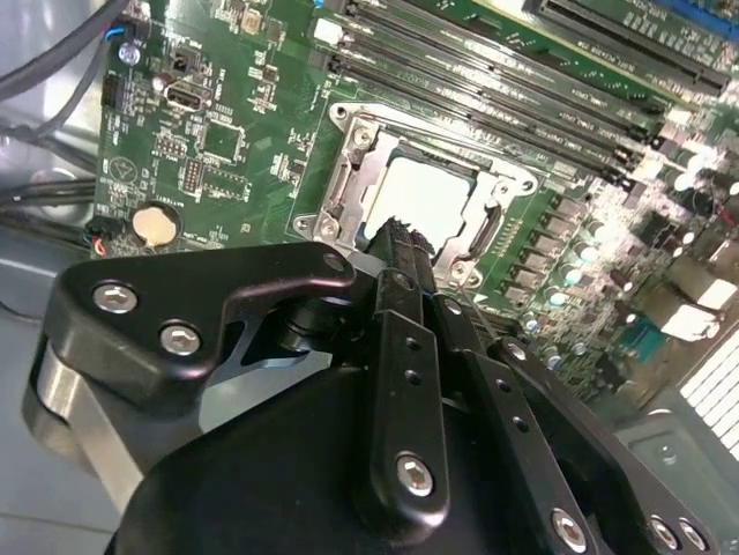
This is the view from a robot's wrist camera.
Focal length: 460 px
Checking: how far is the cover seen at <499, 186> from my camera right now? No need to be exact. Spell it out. twenty-one centimetres
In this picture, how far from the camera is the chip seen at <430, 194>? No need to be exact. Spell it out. twenty-one centimetres
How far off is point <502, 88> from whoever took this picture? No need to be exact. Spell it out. nineteen centimetres
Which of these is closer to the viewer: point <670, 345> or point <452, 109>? point <452, 109>
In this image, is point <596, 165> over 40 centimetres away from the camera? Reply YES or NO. NO
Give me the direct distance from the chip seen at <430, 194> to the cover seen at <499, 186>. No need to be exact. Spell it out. three centimetres
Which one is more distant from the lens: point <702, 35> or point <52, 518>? point <702, 35>
